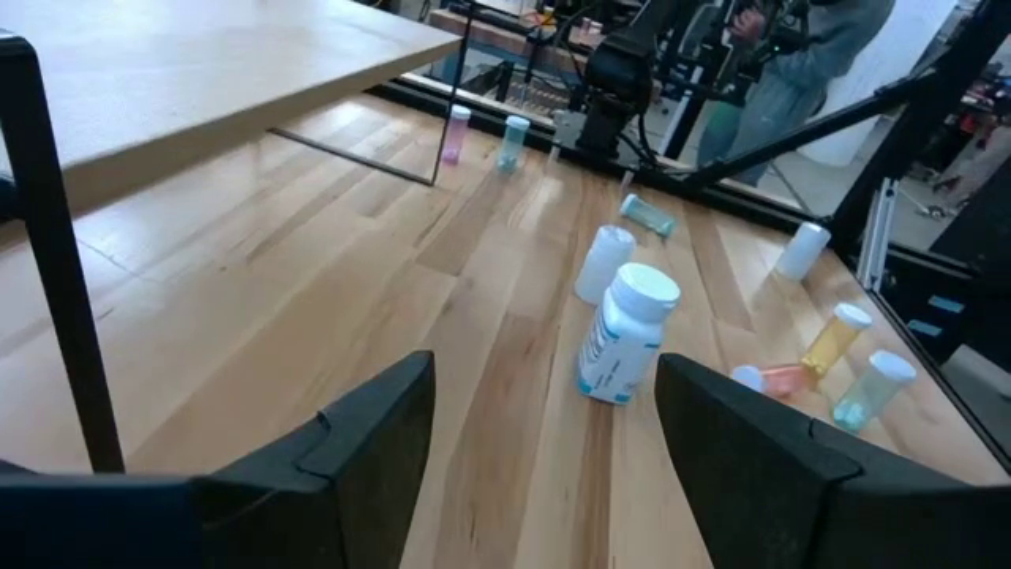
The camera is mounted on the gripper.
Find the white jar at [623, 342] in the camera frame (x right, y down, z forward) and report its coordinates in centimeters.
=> [6.8, 3.2, 30.6]
